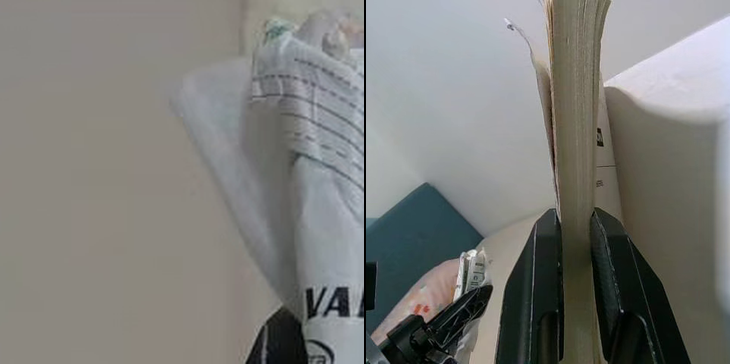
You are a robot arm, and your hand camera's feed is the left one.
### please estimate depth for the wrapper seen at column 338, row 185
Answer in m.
Roughly 0.083m.

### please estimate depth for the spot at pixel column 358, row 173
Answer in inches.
Looks like 3.3in.

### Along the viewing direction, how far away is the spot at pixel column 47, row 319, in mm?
Around 490mm.

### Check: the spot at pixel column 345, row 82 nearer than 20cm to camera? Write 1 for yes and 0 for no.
1

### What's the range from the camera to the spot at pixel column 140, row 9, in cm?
87.2cm, roughly.

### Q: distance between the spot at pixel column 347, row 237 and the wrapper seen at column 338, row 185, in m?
Estimated: 0.007m.

